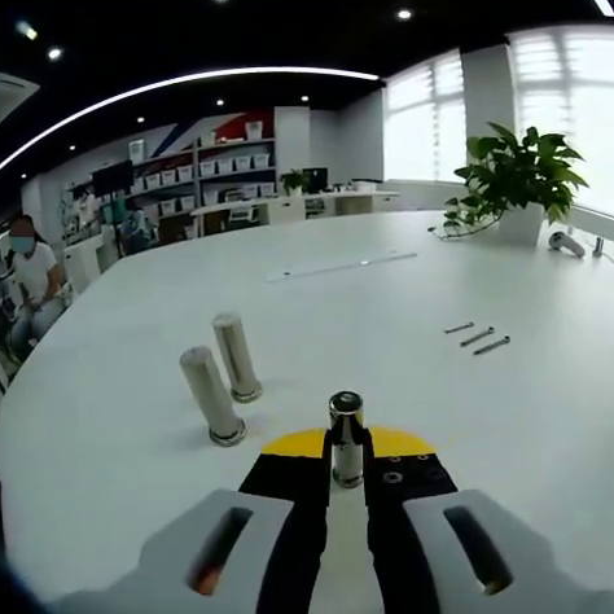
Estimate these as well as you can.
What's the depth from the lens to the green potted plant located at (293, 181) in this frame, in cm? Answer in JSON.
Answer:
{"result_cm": 323.0}
